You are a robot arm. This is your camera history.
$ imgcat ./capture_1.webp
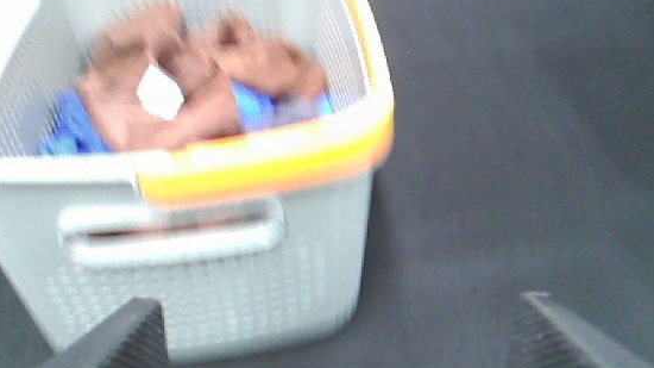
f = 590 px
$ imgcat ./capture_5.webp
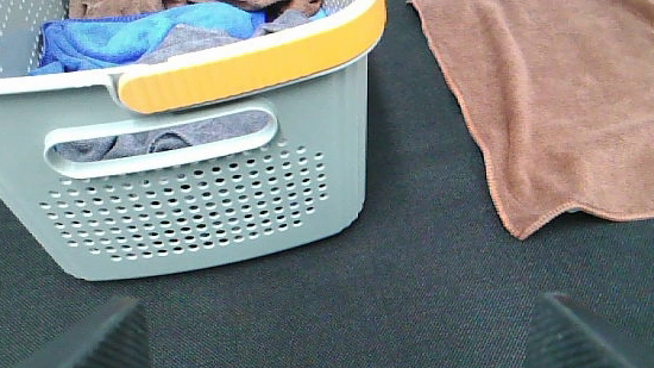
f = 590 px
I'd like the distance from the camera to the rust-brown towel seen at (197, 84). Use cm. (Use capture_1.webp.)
Roughly 53.2 centimeters.
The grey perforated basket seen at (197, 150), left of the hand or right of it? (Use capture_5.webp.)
Left.
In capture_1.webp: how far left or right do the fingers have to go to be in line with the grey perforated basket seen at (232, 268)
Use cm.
Left: 6.2 centimeters.
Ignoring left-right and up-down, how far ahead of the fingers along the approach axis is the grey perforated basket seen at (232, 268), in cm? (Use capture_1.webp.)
Roughly 22.2 centimeters.
